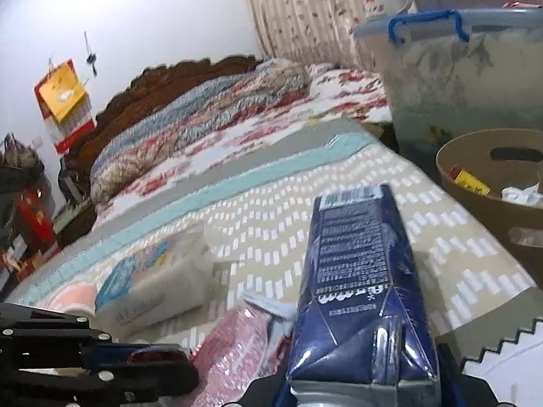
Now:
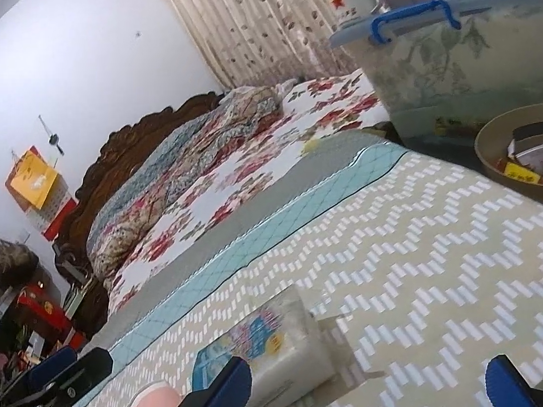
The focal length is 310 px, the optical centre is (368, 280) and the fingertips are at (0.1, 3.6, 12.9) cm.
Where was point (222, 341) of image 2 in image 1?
[137, 255]
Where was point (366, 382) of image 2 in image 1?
[223, 318]
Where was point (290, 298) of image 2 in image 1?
[194, 230]
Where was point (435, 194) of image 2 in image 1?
[371, 180]
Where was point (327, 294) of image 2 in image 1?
[237, 242]
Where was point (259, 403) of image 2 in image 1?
[138, 308]
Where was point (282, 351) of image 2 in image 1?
[163, 266]
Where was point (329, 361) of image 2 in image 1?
[202, 291]
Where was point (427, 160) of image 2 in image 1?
[384, 152]
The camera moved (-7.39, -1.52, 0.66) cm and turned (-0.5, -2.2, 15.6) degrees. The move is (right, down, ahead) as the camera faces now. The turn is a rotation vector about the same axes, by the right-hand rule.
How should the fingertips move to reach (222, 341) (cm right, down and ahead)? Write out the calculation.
Same point in image 1: (137, 255)
Lens distortion: too large to triangulate
Estimated depth ~ 19.5 cm
Right of the camera ~ -10.1 cm
Down from the camera ~ 4.2 cm
Offset = (right, down, depth) - fingertips = (-10.1, 4.2, 19.5) - (0.1, 3.6, 12.9) = (-10.2, 0.6, 6.6) cm
Would closing now pinch that exact spot? no
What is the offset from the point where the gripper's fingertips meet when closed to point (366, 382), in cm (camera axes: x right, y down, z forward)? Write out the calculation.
Same point in image 1: (223, 318)
Lens distortion: too large to triangulate
Estimated depth ~ 17.6 cm
Right of the camera ~ -0.1 cm
Down from the camera ~ 6.0 cm
Offset = (right, down, depth) - fingertips = (-0.1, 6.0, 17.6) - (0.1, 3.6, 12.9) = (-0.2, 2.4, 4.7) cm
Would closing now pinch that exact spot? no
